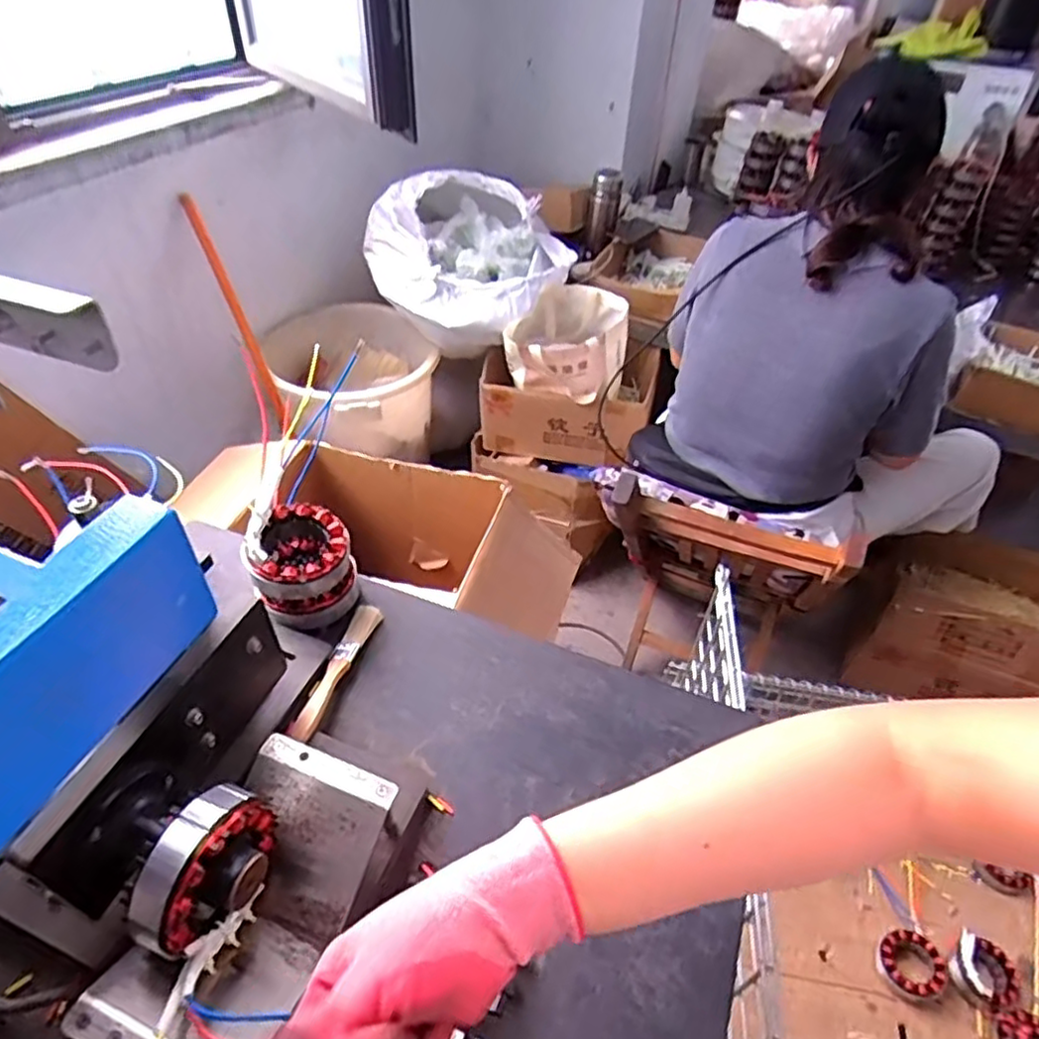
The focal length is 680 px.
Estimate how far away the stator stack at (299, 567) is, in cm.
60.8
